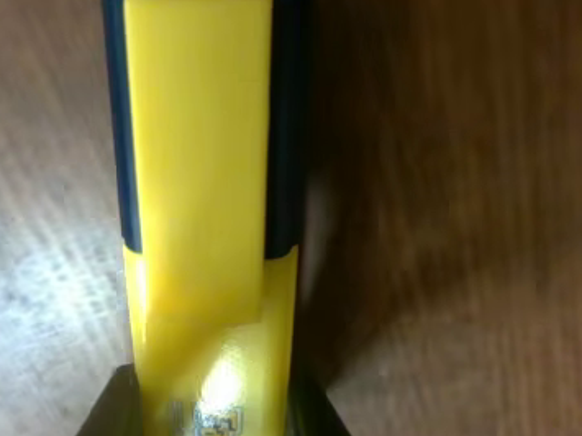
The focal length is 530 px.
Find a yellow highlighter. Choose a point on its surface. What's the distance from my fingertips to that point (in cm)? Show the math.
Where the fingertips would meet: at (215, 391), depth ~ 9.5 cm
Yellow highlighter: at (200, 184), depth ~ 6.3 cm
Forward = object depth - fingertip depth = 6.3 - 9.5 = -3.2 cm
Right of the fingertips ~ -0.2 cm
Down from the fingertips ~ -3.6 cm
Total distance = sqrt(forward**2 + right**2 + down**2) = sqrt((-3.2)**2 + (-0.2)**2 + (-3.6)**2) = 4.8 cm
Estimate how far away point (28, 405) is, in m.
0.107
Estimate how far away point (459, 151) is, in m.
0.075
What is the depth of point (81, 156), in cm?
8.2
